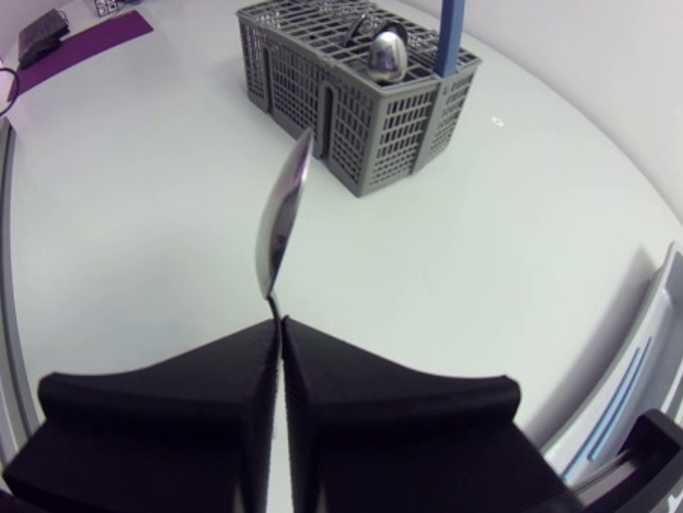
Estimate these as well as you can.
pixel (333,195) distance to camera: 12 in
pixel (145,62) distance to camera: 17 in
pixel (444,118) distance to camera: 12 in
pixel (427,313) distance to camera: 10 in
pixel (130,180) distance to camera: 12 in
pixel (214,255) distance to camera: 11 in
